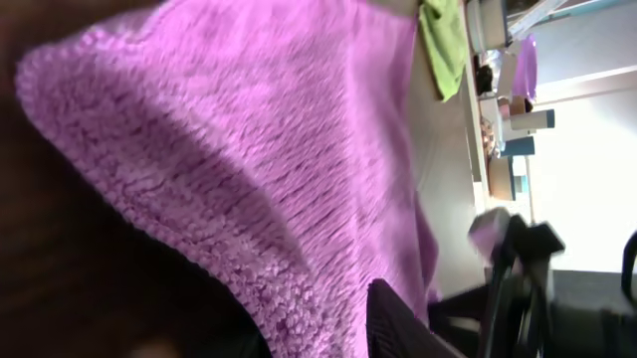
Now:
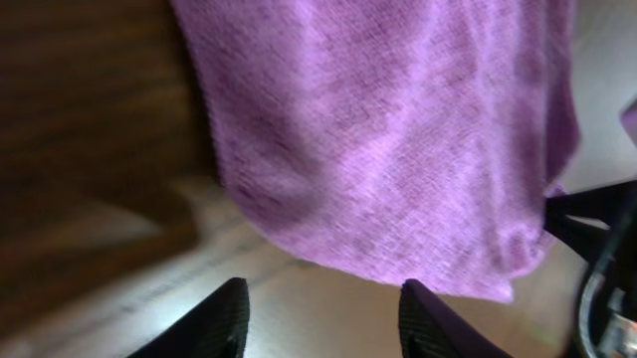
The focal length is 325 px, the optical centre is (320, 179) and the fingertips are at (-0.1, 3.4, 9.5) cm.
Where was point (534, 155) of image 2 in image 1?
[413, 270]
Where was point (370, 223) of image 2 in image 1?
out of view
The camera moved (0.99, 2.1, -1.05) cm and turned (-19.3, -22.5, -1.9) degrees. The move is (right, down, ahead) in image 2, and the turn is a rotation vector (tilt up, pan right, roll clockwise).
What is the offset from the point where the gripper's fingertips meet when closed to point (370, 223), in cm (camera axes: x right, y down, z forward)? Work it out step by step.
Same point in image 1: out of view, so can't triangulate
Depth by eye ≈ 14.4 cm
Right of the camera = (x - centre x) × depth / focal length = (370 - 320) × 14.4 / 325 = 2.2 cm
Down from the camera = (y - centre y) × depth / focal length = (223 - 179) × 14.4 / 325 = 1.9 cm
Offset = (right, down, depth) - fingertips = (2.2, 1.9, 14.4) - (-0.1, 3.4, 9.5) = (2.3, -1.5, 4.9) cm
If I closed now, would that point be between the fingertips? no
